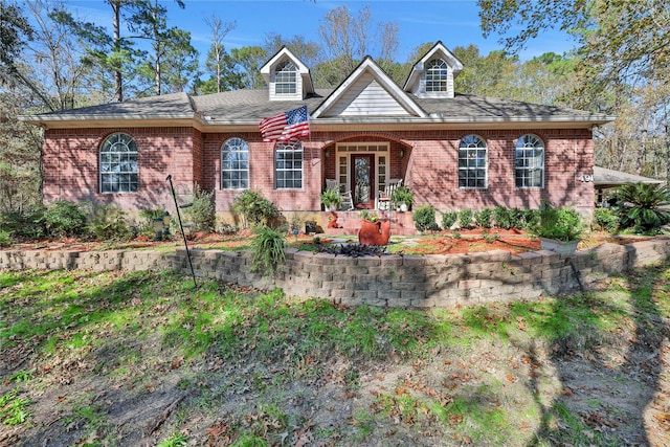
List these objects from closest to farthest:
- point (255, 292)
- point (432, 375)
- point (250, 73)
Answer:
point (432, 375) → point (255, 292) → point (250, 73)

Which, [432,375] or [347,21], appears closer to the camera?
[432,375]

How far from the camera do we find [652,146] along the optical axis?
27875 mm

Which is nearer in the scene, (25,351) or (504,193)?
(25,351)

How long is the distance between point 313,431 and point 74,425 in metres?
2.39

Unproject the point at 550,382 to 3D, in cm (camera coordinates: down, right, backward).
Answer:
(184, 249, -355)

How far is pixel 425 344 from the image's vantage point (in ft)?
13.0

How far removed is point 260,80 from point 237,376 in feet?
94.3

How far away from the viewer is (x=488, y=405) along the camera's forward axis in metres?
3.20

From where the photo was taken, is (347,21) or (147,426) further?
(347,21)

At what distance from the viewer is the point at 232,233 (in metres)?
9.67

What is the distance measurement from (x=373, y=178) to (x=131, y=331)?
31.4 ft

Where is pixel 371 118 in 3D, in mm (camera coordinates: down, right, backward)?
(-3319, 1145, -9727)

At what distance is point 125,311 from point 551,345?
20.9ft

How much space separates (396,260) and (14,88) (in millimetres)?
18887

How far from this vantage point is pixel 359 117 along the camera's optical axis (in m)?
9.82

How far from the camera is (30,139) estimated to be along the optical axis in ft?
49.8

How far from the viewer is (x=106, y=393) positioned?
11.5 ft

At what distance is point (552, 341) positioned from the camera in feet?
13.4

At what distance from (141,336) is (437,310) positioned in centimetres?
433

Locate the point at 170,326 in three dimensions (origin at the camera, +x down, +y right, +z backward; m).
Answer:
(1.54, -2.47, -4.60)

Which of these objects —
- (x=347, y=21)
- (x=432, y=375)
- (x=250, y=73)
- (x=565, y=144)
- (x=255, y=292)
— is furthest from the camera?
(x=250, y=73)

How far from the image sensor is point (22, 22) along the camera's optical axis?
465 inches
